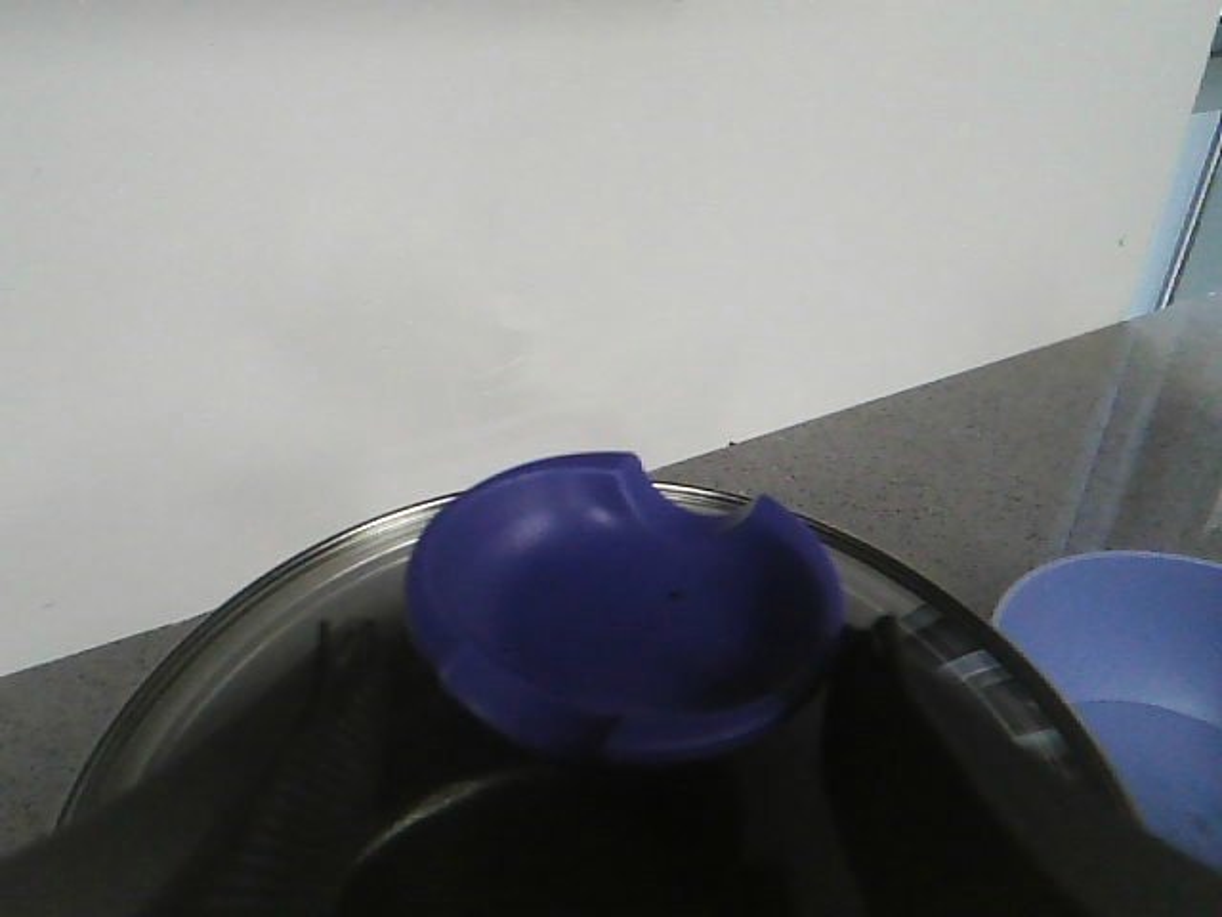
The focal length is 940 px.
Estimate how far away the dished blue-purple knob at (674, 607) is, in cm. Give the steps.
Physical size ≈ 5.3 cm
Endpoints: (407, 607), (841, 607)
Size in the image = 841 - 407 = 434 px
Distance = focal length × physical size / size in the image = 940 × 5.3 / 434 = 11.5 cm
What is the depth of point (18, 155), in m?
0.294
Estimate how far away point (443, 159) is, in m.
0.368
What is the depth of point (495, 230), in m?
0.393
